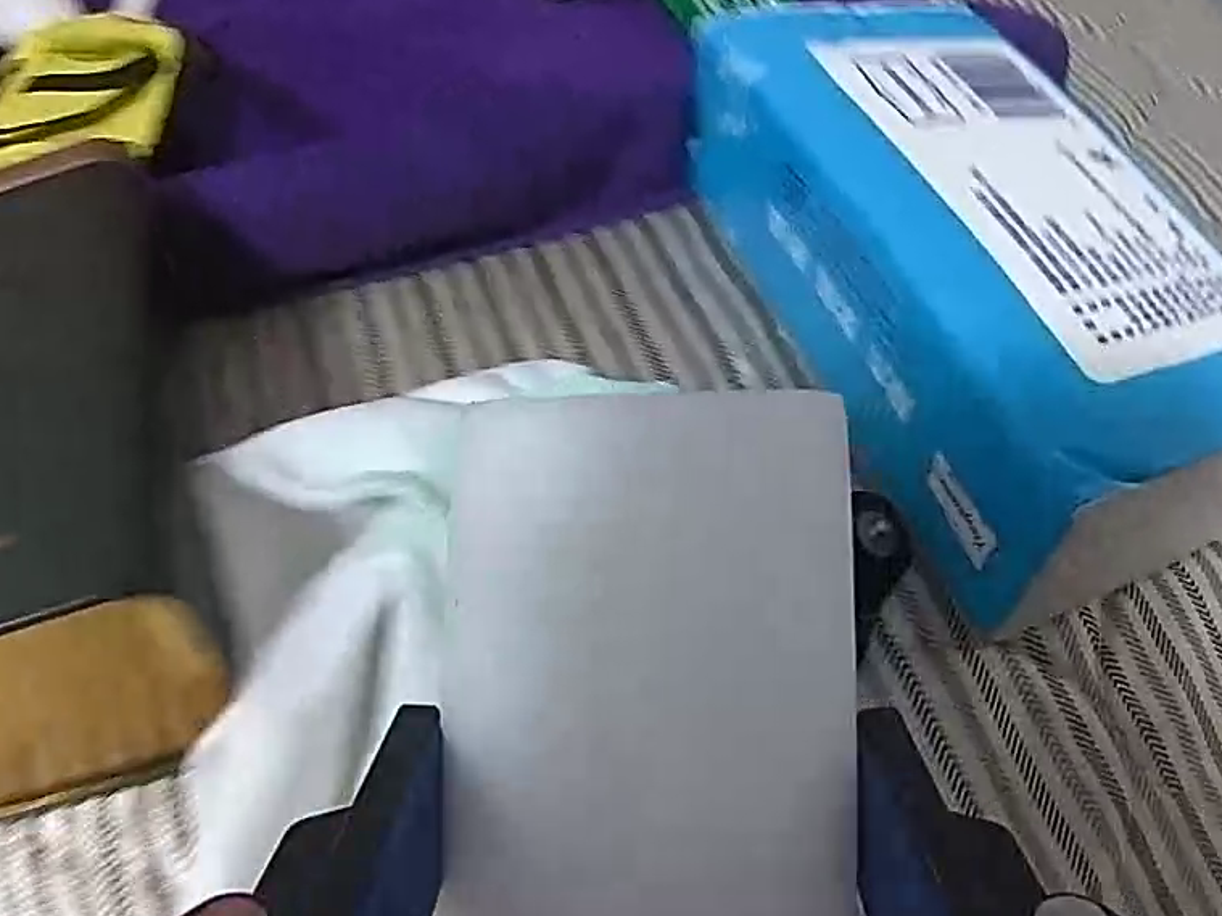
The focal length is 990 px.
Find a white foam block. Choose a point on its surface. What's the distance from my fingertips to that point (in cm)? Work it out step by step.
Where the fingertips would meet: at (645, 738), depth: about 13.1 cm
White foam block: at (649, 557), depth: about 11.4 cm
Forward = object depth - fingertip depth = 11.4 - 13.1 = -1.7 cm
Right of the fingertips: about 0.1 cm
Down from the fingertips: about -2.6 cm
Distance = sqrt(forward^2 + right^2 + down^2) = sqrt((-1.7)^2 + 0.1^2 + (-2.6)^2) = 3.1 cm
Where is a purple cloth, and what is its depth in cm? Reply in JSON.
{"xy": [533, 144], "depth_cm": 23.7}
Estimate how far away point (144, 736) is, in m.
0.155
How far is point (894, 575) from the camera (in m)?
0.206
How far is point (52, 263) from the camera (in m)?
0.159
